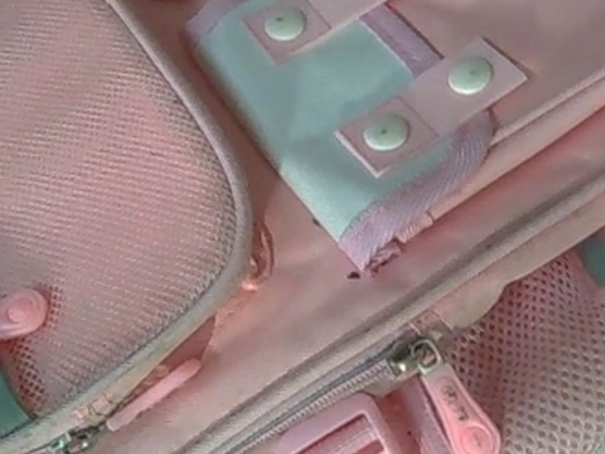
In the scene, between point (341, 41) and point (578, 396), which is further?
point (341, 41)

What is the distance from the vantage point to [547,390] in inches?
7.93

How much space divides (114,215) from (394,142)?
88mm

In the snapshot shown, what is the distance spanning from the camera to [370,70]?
241mm

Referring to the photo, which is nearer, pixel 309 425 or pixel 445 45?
pixel 309 425

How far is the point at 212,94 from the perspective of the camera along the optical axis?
0.848 feet

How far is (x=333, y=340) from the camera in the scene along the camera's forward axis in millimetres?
207

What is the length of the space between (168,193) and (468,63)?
103mm

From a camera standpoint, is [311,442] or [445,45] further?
[445,45]

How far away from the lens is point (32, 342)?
0.216 m

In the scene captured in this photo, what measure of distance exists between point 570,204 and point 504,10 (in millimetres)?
74

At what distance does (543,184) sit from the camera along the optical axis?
214mm

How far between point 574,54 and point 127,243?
150 mm

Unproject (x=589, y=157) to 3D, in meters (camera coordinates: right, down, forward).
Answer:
(0.088, -0.021, 0.216)

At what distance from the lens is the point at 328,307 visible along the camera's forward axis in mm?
212

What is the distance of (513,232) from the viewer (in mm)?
209

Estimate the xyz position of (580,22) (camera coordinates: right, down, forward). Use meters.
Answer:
(0.090, -0.066, 0.229)

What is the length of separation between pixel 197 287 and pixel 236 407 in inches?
1.40

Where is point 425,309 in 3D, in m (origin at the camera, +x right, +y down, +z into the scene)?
(0.036, 0.024, 0.207)

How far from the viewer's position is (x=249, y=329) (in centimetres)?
21.6

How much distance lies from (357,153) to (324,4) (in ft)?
0.214
